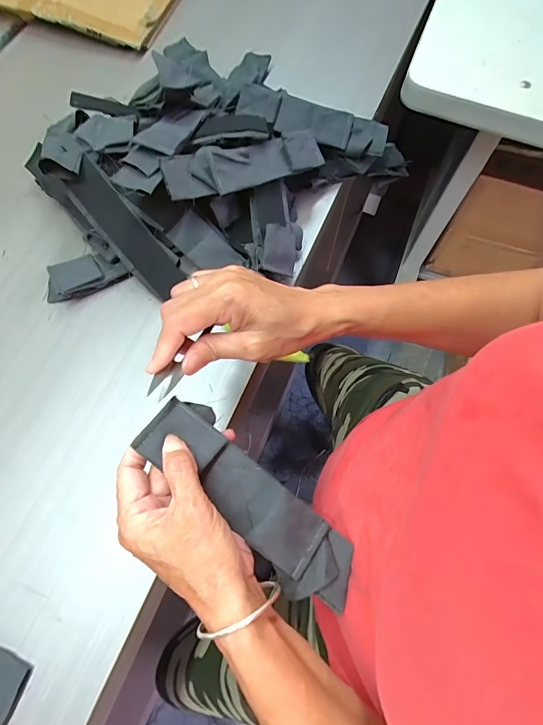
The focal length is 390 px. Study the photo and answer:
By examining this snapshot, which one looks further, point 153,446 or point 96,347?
point 96,347

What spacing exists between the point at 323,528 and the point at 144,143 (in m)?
0.408

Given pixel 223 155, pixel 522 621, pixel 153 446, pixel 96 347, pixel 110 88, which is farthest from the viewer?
pixel 110 88

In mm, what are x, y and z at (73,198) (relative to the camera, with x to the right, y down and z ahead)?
(-227, -188, 443)

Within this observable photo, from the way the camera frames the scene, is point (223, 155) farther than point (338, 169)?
No

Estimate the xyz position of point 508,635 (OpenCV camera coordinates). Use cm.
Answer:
(9.8, 11.3, 16.0)

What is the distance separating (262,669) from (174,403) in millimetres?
171

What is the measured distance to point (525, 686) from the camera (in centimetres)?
14.7

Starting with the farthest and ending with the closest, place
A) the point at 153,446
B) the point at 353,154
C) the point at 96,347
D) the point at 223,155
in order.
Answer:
the point at 353,154
the point at 96,347
the point at 223,155
the point at 153,446

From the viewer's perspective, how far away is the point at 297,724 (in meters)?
0.216

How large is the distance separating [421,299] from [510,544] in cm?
18.9

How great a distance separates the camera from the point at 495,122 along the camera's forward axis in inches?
24.22

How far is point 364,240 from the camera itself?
131.8 centimetres

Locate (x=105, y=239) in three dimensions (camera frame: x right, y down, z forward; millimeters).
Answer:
(-192, -142, 448)

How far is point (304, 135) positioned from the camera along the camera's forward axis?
46.1 centimetres

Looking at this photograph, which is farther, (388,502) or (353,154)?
(353,154)

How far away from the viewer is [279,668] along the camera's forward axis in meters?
0.225

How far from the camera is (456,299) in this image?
1.045 feet

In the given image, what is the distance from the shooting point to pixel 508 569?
0.575 feet

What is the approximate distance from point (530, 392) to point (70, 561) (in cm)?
41.6

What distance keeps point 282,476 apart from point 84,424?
749mm

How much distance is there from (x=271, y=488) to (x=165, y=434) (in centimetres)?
8.7

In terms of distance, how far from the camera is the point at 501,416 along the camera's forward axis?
0.705ft
